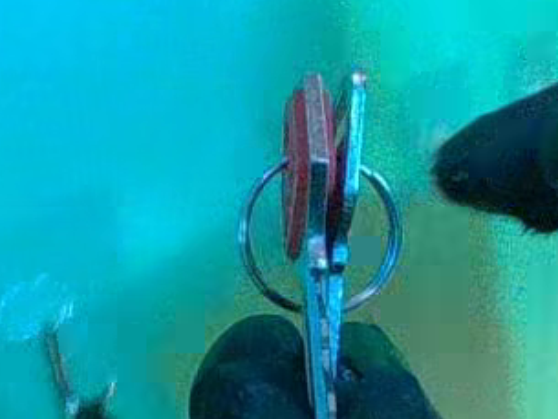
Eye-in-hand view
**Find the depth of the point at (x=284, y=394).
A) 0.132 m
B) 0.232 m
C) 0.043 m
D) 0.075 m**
D

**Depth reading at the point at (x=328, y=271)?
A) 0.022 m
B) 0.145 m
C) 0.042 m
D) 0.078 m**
D

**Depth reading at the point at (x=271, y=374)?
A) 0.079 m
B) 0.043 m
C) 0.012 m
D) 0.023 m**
A

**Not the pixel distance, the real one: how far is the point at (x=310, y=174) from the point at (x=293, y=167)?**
0.005 m

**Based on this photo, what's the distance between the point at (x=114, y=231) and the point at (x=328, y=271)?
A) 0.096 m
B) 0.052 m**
A

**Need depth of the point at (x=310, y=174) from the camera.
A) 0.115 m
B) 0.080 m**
B

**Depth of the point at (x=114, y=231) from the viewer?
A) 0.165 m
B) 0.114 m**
A

